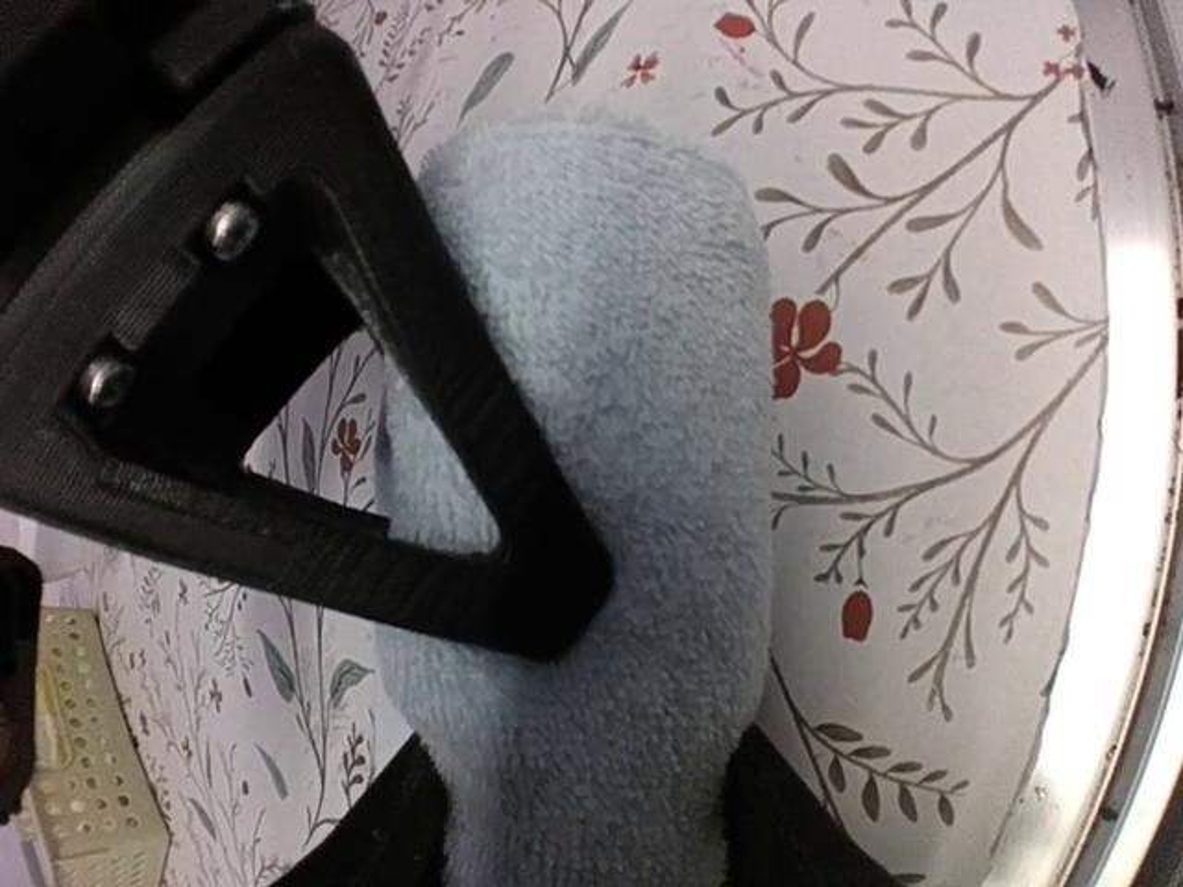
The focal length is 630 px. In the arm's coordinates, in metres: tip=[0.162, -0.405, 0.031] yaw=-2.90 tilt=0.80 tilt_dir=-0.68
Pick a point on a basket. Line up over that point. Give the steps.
Basket: at (100, 767)
Where the gripper would land: (587, 753)
Error right in the image ≈ -0.349 m
Error up in the image ≈ -0.116 m
Image right, in the arm's axes = (cos(yaw), sin(yaw)) = (cos(-2.90), sin(-2.90)) = (-0.971, -0.239)
Image up, in the arm's axes = (-sin(yaw), cos(yaw)) = (0.239, -0.971)
Move = error right * image right + error up * image up = -0.349 * (-0.971, -0.239) + (-0.116) * (0.239, -0.971) = (0.311, 0.196) m
New position = tip + move = (0.162, -0.405) + (0.311, 0.196) = (0.473, -0.209) m
Length of the move = sqrt(0.311^2 + 0.196^2) = 0.368 m
Lined up before moving (within 0.02 m)? 0.368 >= 0.02, so no
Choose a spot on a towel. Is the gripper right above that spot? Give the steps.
Towel: at (605, 244)
Where the gripper would land: (587, 753)
Error right in the image ≈ 0.016 m
Error up in the image ≈ 0.073 m
Image right, in the arm's axes = (cos(yaw), sin(yaw)) = (cos(-2.90), sin(-2.90)) = (-0.971, -0.239)
Image up, in the arm's axes = (-sin(yaw), cos(yaw)) = (0.239, -0.971)
Move = error right * image right + error up * image up = 0.016 * (-0.971, -0.239) + 0.073 * (0.239, -0.971) = (0.002, -0.075) m
New position = tip + move = (0.162, -0.405) + (0.002, -0.075) = (0.164, -0.480) m
Length of the move = sqrt(0.002^2 + (-0.075)^2) = 0.075 m
Lined up (within 0.02 m)? 0.075 >= 0.02, so no
